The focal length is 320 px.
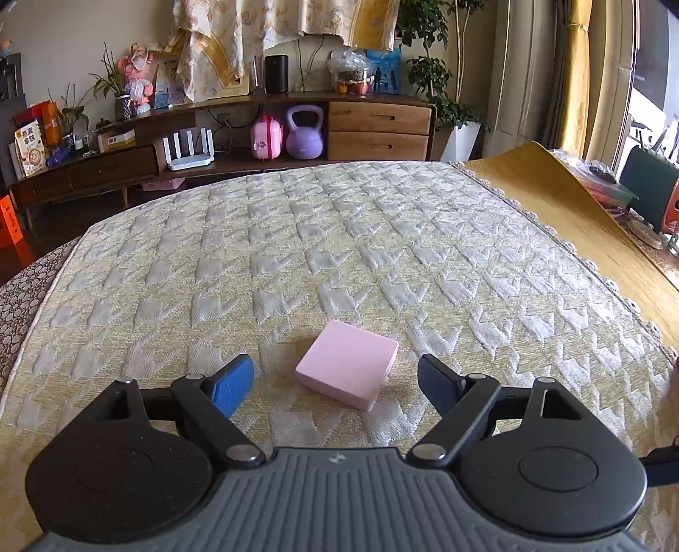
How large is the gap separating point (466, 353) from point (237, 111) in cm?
175.4

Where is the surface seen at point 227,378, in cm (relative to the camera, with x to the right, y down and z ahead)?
(-4.2, 3.7, 11.3)

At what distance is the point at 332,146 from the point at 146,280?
1.341 meters

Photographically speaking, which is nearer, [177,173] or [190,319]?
[190,319]

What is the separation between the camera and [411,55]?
1.354m

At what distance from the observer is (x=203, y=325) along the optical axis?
18.6 cm

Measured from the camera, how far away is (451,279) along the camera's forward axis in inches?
9.06

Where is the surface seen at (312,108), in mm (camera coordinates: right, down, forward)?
(-113, -804, 1314)

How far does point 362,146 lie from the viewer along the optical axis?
4.589ft

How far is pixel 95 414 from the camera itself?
0.201ft

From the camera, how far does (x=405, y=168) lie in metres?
0.424

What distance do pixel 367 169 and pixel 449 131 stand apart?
1.257 metres

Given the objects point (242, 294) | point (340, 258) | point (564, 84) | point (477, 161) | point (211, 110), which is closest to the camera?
point (242, 294)

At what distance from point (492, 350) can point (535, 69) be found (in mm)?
1711

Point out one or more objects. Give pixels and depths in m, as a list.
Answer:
- pink square block [348,370]: 0.154 m
- quilted table cover [340,238]: 0.270 m

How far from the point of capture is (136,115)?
1245 millimetres

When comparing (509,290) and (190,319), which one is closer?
(190,319)

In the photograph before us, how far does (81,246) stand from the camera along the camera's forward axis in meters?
0.253
